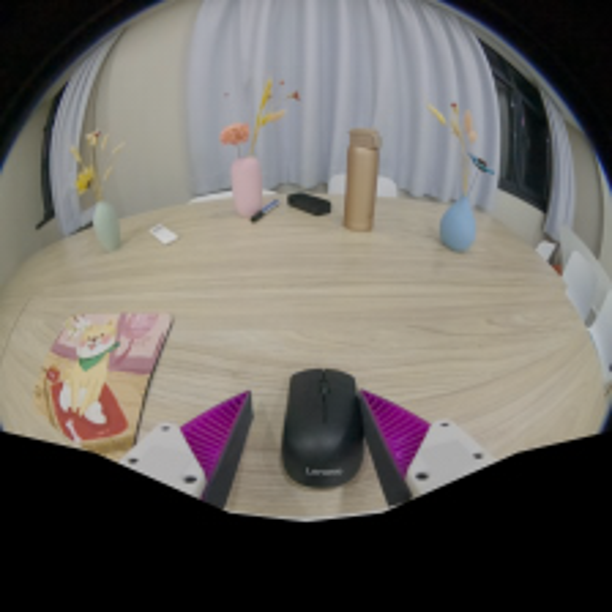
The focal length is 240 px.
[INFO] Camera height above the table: 19.4 centimetres
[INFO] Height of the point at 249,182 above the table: 8.9 centimetres
